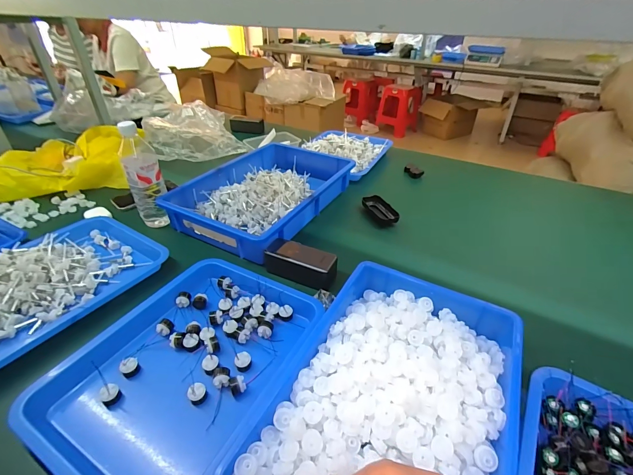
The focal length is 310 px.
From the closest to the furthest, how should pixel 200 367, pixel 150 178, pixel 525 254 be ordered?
pixel 200 367 → pixel 150 178 → pixel 525 254

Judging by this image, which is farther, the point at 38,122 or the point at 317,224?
the point at 38,122

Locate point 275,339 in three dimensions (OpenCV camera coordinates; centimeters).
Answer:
(-6.3, 15.5, 47.9)

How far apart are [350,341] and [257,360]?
0.447 feet

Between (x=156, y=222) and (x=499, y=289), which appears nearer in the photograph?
(x=156, y=222)

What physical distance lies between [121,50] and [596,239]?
2286 millimetres

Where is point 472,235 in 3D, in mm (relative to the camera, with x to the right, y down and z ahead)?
(446, -7, 897)

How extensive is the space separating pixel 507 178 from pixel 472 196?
10.2 cm

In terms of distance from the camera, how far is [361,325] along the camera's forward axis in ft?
1.456

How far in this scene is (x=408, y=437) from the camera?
0.326 meters

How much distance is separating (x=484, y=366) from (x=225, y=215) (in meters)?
0.586

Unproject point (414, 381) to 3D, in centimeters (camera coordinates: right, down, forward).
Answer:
(11.6, 17.0, 37.4)

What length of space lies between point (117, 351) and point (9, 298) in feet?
0.714

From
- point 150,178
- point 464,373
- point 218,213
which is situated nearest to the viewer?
point 464,373

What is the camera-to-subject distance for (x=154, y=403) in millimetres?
414

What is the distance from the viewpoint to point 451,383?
0.377m

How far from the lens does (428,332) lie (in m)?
0.451

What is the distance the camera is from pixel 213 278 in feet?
1.843

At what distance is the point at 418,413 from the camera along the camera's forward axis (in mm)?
346

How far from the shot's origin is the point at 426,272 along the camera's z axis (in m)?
0.905

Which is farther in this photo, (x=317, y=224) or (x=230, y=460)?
(x=317, y=224)

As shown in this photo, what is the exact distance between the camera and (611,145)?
1.629m

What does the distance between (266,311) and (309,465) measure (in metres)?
0.232
